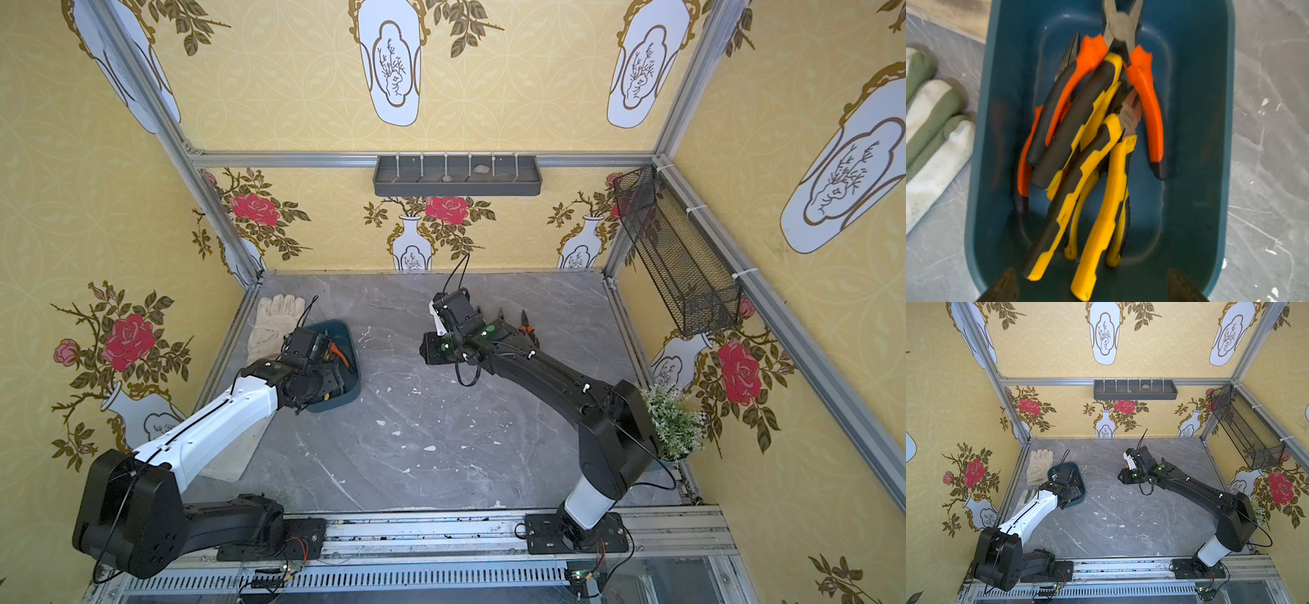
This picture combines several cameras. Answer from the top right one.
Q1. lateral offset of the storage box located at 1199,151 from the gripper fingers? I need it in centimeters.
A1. 8.5 centimeters right.

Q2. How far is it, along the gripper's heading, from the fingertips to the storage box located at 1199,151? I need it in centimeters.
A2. 7.8 centimeters.

